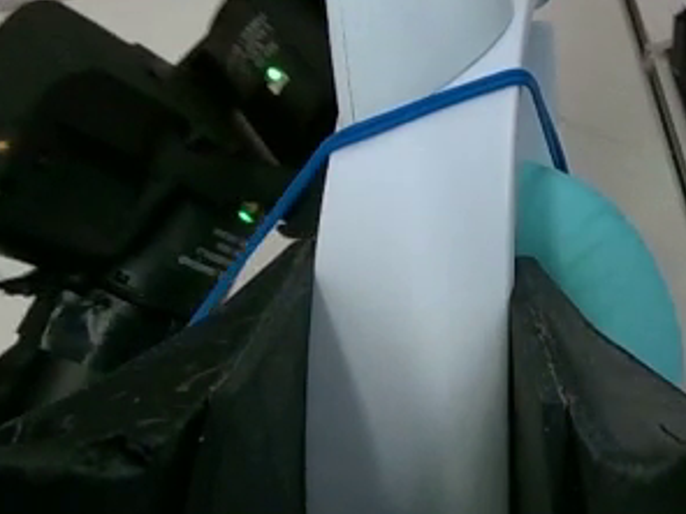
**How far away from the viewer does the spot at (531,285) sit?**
About 4.9 in.

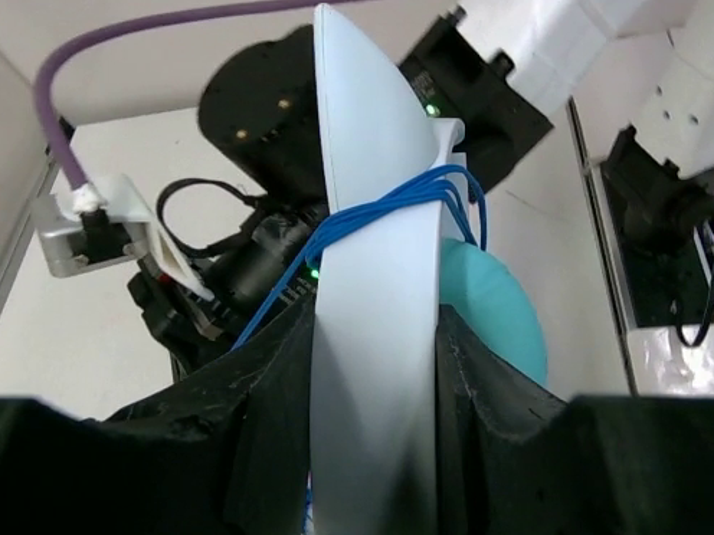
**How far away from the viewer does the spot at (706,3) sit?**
About 12.9 in.

